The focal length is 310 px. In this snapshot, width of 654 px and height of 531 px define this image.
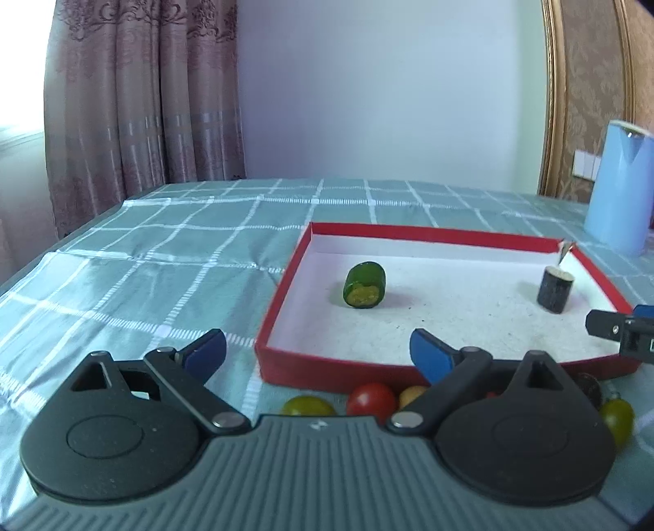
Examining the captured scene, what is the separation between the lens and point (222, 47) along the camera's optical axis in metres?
1.024

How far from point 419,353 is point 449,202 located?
454 millimetres

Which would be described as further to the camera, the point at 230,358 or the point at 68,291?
the point at 68,291

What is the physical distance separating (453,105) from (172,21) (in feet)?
3.333

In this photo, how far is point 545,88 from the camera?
70.6 centimetres

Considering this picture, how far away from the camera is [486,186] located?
99.7cm

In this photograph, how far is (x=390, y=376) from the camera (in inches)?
5.92

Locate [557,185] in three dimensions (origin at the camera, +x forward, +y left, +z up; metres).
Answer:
(0.790, -0.821, 0.252)

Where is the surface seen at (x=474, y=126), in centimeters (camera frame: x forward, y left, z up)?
(92.2, -55.8, 47.5)

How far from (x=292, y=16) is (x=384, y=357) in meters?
1.280

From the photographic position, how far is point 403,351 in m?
0.200

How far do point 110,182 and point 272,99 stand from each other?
72.7 centimetres

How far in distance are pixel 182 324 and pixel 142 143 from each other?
0.770 metres

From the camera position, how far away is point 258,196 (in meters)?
0.498

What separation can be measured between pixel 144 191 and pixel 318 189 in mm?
406

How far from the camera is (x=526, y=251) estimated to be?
29.6 centimetres

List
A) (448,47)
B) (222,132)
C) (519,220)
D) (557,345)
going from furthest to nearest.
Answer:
(222,132) > (448,47) > (519,220) > (557,345)

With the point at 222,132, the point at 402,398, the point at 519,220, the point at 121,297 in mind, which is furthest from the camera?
the point at 222,132

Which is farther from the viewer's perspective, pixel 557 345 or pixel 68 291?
pixel 68 291

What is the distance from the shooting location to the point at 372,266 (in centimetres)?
24.5

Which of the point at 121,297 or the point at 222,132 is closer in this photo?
the point at 121,297

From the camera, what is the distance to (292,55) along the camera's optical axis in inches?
40.09

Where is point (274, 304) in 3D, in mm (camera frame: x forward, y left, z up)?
(205, 30, -31)
